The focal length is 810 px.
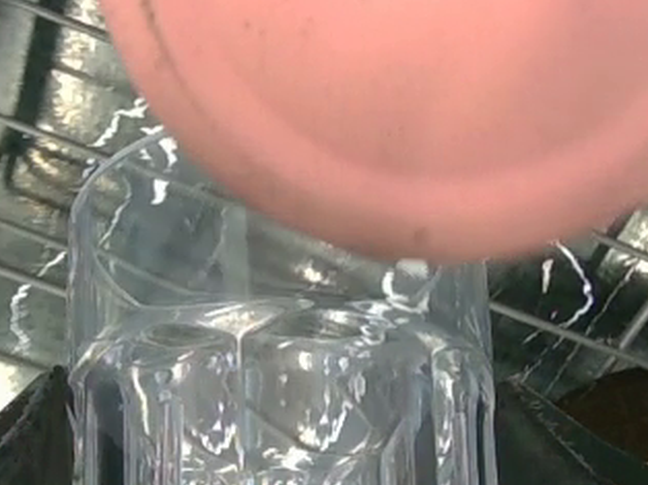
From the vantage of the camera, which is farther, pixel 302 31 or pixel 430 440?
pixel 430 440

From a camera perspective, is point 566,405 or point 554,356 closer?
point 566,405

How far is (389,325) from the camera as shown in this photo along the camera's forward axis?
0.12m

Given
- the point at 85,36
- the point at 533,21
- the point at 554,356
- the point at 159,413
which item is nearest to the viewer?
the point at 533,21

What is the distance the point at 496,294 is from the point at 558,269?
0.065ft

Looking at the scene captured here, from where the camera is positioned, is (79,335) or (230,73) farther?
(79,335)

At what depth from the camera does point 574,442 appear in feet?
0.35

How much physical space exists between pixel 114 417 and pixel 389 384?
0.132ft

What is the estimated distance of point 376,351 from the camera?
0.383 feet

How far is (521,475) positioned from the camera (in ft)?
0.37

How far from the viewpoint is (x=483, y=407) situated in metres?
0.12

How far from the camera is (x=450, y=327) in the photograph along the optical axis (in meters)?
0.12

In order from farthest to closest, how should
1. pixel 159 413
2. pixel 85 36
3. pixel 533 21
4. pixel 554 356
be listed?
1. pixel 554 356
2. pixel 85 36
3. pixel 159 413
4. pixel 533 21

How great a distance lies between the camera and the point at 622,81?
0.07 meters

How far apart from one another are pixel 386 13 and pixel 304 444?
0.210ft

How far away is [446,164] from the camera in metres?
0.07

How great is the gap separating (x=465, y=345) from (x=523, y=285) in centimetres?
13.1

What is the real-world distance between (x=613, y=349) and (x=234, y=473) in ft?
0.60

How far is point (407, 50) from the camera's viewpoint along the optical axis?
0.07 m

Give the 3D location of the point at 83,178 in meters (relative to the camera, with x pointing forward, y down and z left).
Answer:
(0.242, -0.019, 0.072)

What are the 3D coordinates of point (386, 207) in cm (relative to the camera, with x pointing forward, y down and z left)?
(7.4, -0.3, -0.6)

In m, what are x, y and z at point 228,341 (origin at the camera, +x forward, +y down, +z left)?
(0.114, 0.014, 0.014)

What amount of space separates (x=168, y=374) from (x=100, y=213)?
0.104ft
